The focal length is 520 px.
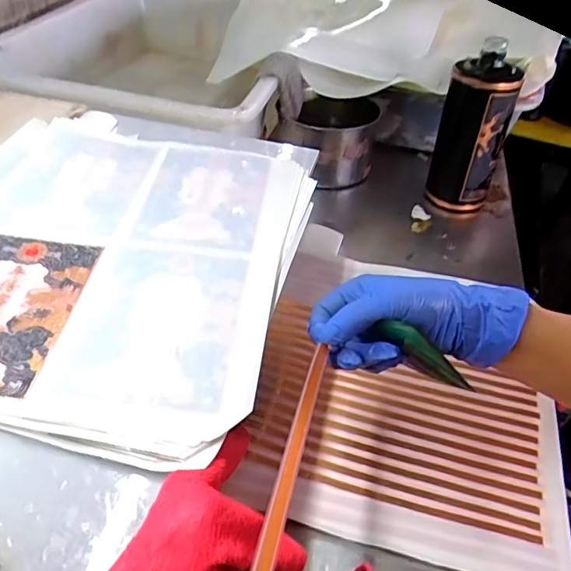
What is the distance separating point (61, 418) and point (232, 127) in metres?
0.355

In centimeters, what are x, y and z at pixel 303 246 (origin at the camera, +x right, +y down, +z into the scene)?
(1.9, -4.3, 57.3)

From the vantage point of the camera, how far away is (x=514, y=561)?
14.00 inches

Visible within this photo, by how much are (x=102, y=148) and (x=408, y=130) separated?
45.3 centimetres

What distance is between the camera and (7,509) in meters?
0.253

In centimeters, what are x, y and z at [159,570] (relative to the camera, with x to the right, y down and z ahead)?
(-5.2, 11.8, 21.4)

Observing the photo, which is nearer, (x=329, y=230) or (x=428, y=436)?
(x=428, y=436)

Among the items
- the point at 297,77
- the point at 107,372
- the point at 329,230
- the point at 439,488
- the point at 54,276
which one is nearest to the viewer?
the point at 107,372

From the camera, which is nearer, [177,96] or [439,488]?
[439,488]

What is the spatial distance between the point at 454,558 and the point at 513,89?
0.488 metres

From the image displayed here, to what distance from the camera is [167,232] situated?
40.3 centimetres

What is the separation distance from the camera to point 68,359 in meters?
0.309

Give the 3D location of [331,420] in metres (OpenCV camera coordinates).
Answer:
(0.039, 0.113, 0.433)

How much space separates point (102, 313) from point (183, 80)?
617 millimetres

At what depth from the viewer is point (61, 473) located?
26.7 centimetres

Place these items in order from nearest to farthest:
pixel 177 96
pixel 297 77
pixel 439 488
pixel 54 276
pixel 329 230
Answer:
pixel 54 276
pixel 439 488
pixel 329 230
pixel 297 77
pixel 177 96

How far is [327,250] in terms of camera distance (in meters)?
0.587

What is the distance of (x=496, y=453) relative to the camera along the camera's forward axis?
0.418 metres

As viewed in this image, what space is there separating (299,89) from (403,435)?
0.508 metres

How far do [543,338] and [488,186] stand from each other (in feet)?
1.108

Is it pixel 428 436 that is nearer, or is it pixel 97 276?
pixel 97 276

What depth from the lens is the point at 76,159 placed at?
46.7 centimetres

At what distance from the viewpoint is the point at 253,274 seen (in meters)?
0.380
